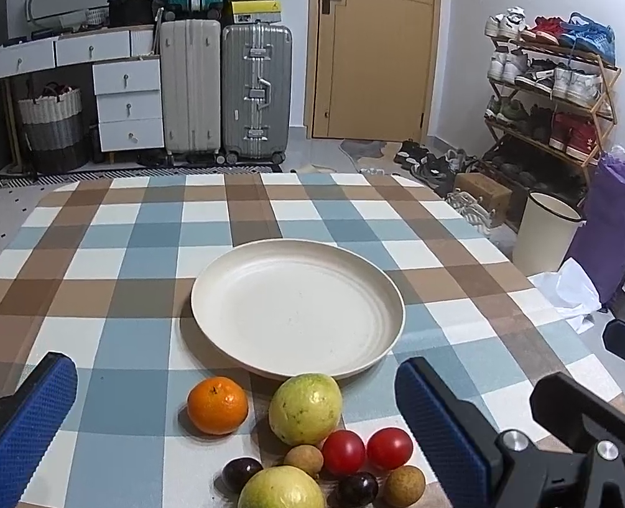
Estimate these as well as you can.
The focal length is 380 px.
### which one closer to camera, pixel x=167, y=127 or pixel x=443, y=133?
Pixel x=167, y=127

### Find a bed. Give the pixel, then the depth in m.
Not in frame

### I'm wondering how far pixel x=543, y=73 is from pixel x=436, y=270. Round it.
About 1.5 m

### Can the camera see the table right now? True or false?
True

